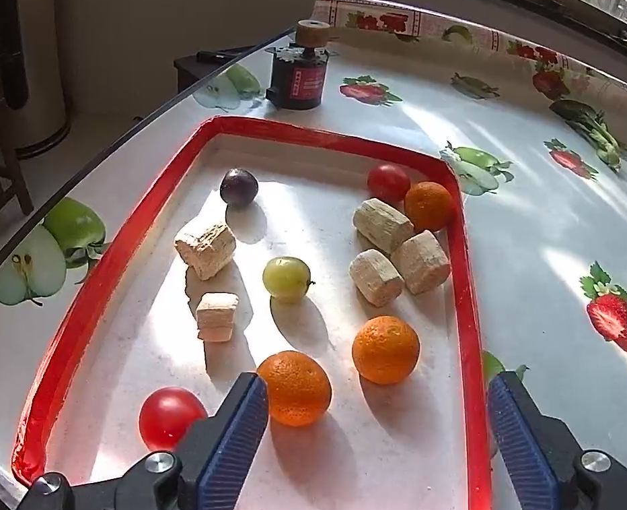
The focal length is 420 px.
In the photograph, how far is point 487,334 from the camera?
0.789 feet

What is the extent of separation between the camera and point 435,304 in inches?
9.89

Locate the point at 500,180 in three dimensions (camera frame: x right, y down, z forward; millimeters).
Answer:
(180, -74, 372)

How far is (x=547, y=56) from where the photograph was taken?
0.523 meters

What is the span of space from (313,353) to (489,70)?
589 mm

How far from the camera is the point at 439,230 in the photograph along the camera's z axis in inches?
11.30

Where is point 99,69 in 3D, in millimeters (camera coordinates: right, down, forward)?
(-1050, -874, 1648)

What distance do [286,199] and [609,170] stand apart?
0.444 meters

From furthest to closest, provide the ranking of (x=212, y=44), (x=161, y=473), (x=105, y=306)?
(x=212, y=44) → (x=105, y=306) → (x=161, y=473)

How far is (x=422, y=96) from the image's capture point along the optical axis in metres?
0.493

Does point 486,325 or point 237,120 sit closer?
point 486,325

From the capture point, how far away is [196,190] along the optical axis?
301 mm

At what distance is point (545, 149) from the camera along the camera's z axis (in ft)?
1.464

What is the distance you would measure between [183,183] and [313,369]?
18.3cm

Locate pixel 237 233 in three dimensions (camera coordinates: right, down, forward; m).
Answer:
(-0.051, -0.014, 0.275)

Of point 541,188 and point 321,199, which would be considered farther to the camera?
point 541,188

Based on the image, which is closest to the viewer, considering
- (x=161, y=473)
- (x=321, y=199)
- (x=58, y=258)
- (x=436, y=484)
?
(x=161, y=473)

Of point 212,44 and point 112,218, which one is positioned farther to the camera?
point 212,44

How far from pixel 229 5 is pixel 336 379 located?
1569 mm

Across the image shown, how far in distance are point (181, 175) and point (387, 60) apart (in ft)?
1.398

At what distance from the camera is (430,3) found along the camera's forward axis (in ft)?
3.811

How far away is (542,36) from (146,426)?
58.27 inches

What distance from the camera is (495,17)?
111.6 centimetres
